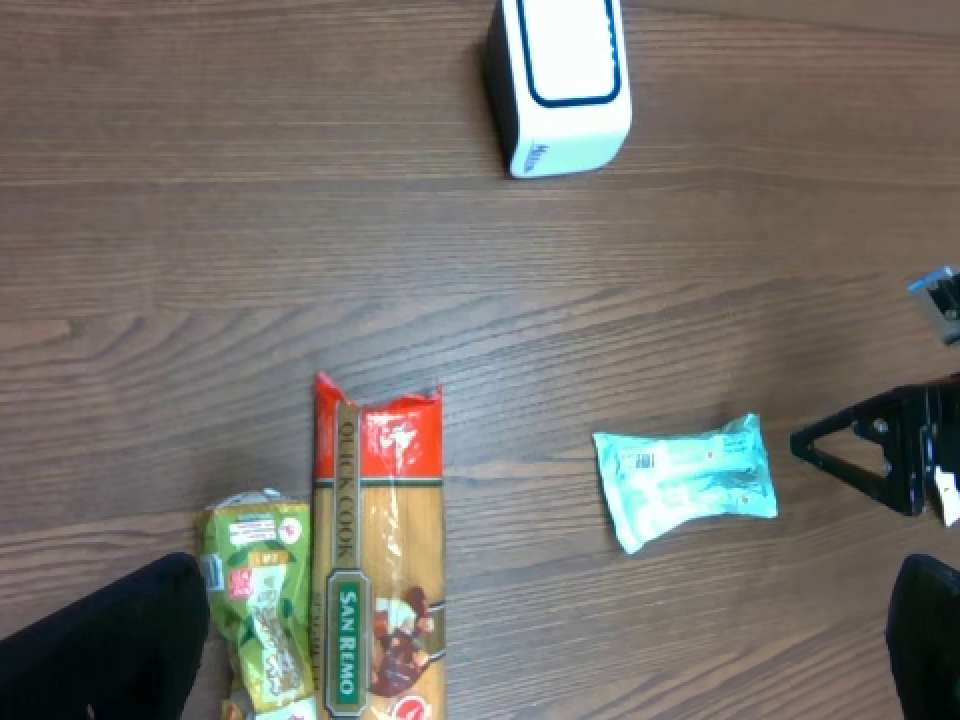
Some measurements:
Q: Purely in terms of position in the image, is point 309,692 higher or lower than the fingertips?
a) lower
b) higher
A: a)
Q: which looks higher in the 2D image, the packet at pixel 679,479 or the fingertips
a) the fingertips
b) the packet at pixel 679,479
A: b)
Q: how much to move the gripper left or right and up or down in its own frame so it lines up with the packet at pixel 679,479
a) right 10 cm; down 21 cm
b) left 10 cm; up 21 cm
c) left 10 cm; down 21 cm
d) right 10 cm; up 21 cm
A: a)
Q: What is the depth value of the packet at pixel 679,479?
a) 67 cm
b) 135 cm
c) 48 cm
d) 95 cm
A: c)
